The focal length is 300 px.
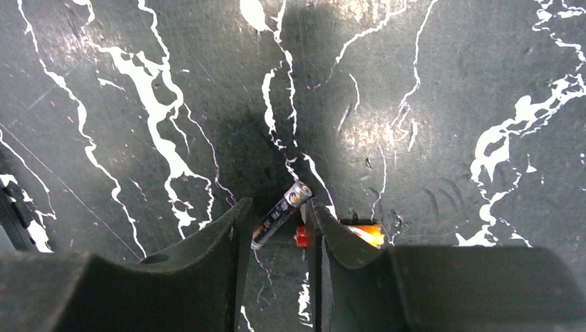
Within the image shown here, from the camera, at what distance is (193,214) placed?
157 millimetres

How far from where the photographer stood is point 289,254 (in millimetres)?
165

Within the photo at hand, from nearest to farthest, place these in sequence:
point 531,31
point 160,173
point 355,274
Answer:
point 355,274, point 531,31, point 160,173

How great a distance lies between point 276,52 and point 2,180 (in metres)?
0.154

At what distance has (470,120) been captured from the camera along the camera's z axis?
0.436 feet

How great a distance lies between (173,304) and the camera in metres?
0.053

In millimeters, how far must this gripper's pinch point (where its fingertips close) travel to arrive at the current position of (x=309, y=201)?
20

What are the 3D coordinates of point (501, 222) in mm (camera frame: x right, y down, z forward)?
(107, 28, 153)

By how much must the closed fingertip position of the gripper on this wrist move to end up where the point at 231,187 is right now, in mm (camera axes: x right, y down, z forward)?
(-23, -8, 1)

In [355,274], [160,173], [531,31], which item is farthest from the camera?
[160,173]

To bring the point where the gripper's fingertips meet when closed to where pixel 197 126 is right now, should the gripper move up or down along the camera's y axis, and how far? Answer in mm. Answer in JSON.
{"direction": "up", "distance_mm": 37}

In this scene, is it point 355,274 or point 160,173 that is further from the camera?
point 160,173

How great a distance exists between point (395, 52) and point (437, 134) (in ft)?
0.138

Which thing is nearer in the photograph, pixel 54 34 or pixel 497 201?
pixel 54 34

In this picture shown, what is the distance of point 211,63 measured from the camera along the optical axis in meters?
0.126

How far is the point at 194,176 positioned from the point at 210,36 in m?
0.065

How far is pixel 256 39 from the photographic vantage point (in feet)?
0.401

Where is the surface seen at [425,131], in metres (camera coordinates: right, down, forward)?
(0.060, -0.017, 0.136)

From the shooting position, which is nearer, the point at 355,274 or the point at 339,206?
the point at 355,274

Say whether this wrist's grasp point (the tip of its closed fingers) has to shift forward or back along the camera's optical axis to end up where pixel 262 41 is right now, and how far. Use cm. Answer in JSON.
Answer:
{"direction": "back", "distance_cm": 2.7}

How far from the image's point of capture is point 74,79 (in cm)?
13.1

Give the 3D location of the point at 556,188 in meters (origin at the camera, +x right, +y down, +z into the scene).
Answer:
(0.129, 0.009, 0.145)

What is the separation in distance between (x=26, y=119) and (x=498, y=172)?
0.225 m

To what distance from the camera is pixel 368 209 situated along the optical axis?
15.2 cm

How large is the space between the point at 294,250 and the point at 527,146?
124 mm

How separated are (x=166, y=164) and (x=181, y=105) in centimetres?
3.1

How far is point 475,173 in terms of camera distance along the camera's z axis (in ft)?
0.469
